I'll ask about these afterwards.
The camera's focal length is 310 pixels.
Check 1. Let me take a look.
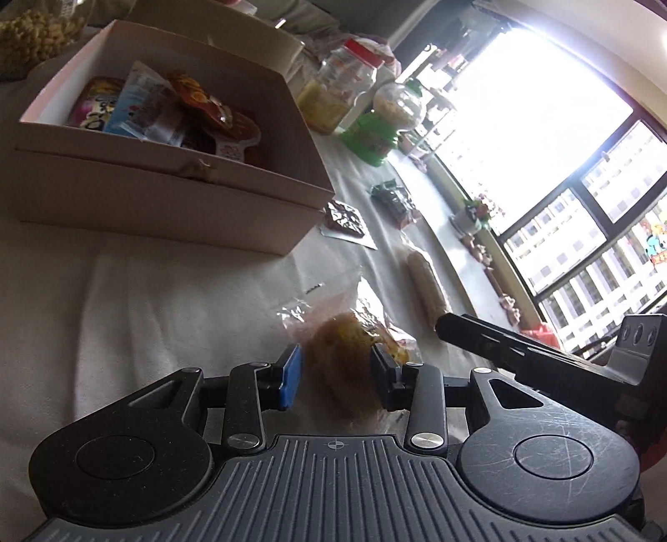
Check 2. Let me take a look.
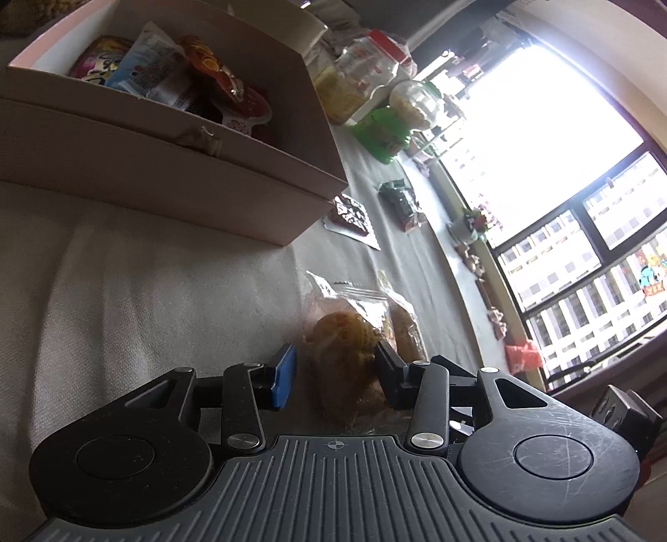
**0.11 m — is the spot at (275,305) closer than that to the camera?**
No

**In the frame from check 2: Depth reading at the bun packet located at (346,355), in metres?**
The scene depth at the bun packet located at (346,355) is 0.146 m.

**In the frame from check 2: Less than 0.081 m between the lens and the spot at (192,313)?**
No

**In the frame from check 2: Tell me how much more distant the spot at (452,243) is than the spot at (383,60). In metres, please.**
The camera's distance to the spot at (452,243) is greater than its distance to the spot at (383,60) by 2.169 m.

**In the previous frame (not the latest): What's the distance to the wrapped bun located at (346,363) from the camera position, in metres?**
Seen from the camera, the wrapped bun located at (346,363) lies at a depth of 0.155 m.

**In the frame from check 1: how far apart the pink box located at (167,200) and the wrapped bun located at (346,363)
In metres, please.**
The wrapped bun located at (346,363) lies at a distance from the pink box located at (167,200) of about 0.130 m.

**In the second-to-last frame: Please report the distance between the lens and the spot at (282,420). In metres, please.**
The camera sees the spot at (282,420) at a depth of 0.154 m.

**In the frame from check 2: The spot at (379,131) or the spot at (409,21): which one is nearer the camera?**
In the comparison between the spot at (379,131) and the spot at (409,21), the closer to the camera is the spot at (379,131).

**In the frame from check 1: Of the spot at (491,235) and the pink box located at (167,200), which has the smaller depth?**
Out of the spot at (491,235) and the pink box located at (167,200), closest to the camera is the pink box located at (167,200).

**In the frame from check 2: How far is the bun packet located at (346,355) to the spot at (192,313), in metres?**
The spot at (192,313) lies at a distance from the bun packet located at (346,355) of about 0.078 m.

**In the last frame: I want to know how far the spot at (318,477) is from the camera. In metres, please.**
The spot at (318,477) sits 0.050 m from the camera.

